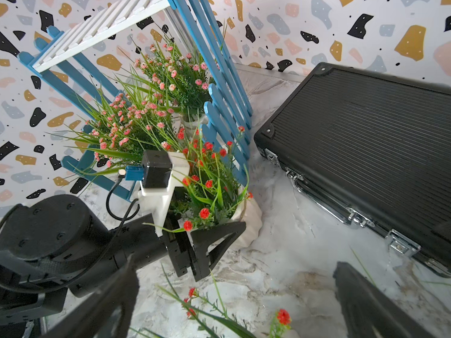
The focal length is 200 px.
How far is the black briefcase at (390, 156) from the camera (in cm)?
27.0
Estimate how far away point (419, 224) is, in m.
0.210
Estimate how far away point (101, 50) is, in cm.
57.6
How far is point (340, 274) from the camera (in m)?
0.092
